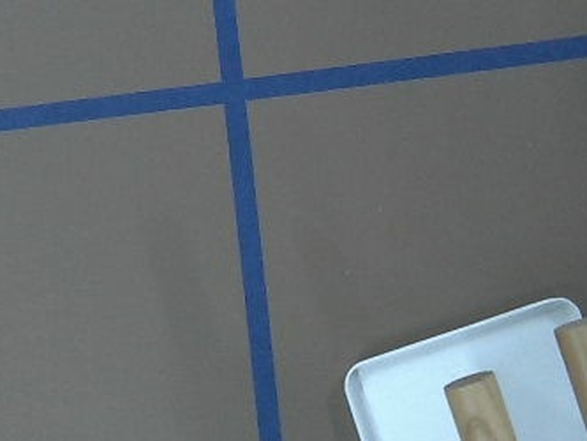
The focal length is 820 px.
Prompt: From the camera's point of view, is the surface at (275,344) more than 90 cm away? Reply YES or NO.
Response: NO

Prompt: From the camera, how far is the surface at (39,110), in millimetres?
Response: It's about 369 mm away.

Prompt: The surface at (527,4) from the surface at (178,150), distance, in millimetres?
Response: Around 167 mm, point to point.

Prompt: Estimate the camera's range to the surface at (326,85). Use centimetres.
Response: It's roughly 37 cm from the lens.

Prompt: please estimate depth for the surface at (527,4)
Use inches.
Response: The camera is 14 in from the surface at (527,4).

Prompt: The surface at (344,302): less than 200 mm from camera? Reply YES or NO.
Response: NO

